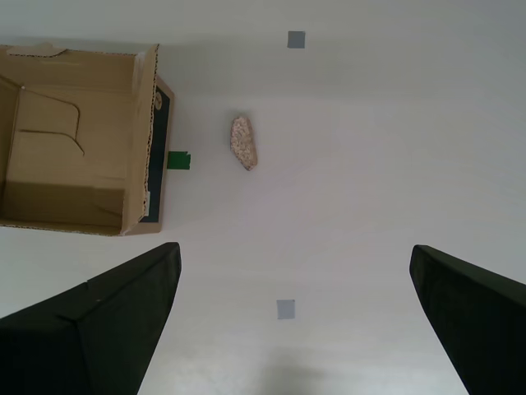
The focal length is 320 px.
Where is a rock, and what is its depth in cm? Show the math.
Location: (242, 133)
Endpoints: (238, 117), (246, 170)
Size in the image = √((246 - 238)² + (170 - 117)²) = 54 px
True size ≈ 6.8 cm
Distance from the camera = focal length · true size / size in the image = 320 · 6.8 / 54 = 40.3 cm
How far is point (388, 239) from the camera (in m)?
0.418
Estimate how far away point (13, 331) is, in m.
0.046
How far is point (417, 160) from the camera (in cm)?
42.2
